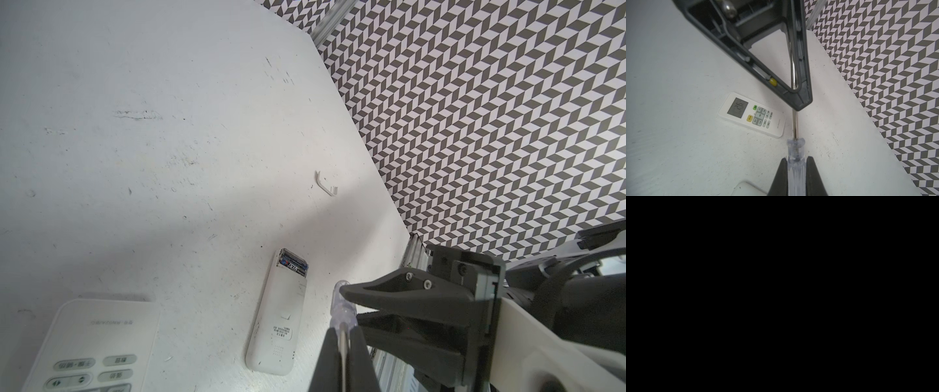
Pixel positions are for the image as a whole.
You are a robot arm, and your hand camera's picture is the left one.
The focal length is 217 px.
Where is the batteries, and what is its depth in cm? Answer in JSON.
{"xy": [293, 265], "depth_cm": 30.2}
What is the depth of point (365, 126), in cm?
75.0
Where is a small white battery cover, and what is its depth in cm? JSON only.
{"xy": [324, 188], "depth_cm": 44.7}
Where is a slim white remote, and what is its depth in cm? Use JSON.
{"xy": [277, 326], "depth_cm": 25.0}
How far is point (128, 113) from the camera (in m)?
0.22
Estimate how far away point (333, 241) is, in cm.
41.0
